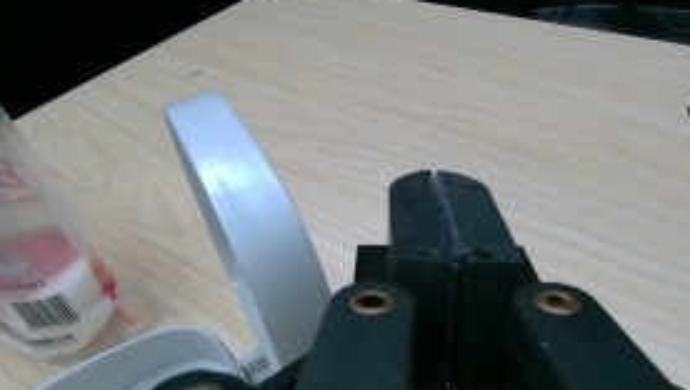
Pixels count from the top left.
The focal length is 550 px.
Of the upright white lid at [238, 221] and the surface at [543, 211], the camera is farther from the surface at [543, 211].
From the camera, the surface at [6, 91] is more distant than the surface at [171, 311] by 31.9 inches.
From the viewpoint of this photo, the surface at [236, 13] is 25.6 inches away.
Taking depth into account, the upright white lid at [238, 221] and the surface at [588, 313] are 2.1 inches apart.
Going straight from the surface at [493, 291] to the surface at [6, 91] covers 50.2 inches.
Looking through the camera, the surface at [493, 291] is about 3.1 inches away.
